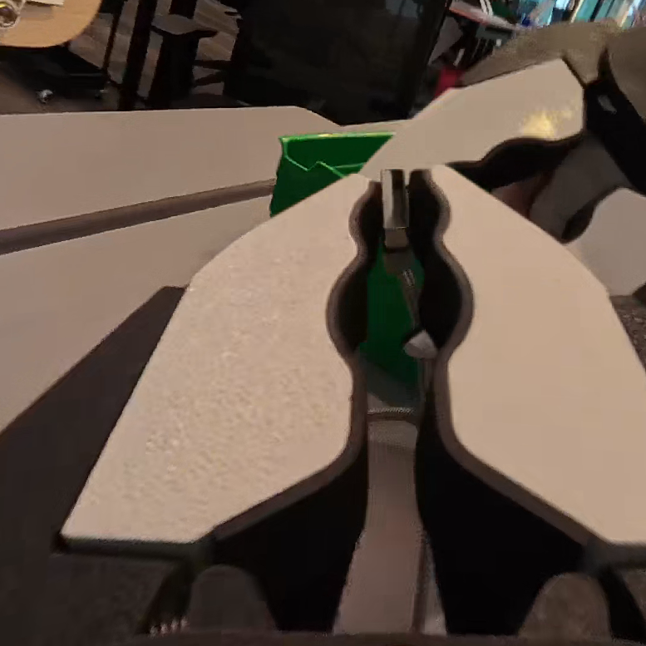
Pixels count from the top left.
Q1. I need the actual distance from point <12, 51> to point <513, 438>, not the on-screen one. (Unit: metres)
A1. 2.811 m

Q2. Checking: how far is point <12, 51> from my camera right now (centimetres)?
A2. 244.9 cm

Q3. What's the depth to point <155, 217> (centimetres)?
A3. 50.5 cm

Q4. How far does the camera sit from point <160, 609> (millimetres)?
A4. 66 mm

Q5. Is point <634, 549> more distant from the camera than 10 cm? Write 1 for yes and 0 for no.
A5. 0

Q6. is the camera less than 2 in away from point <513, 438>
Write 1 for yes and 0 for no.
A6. 0

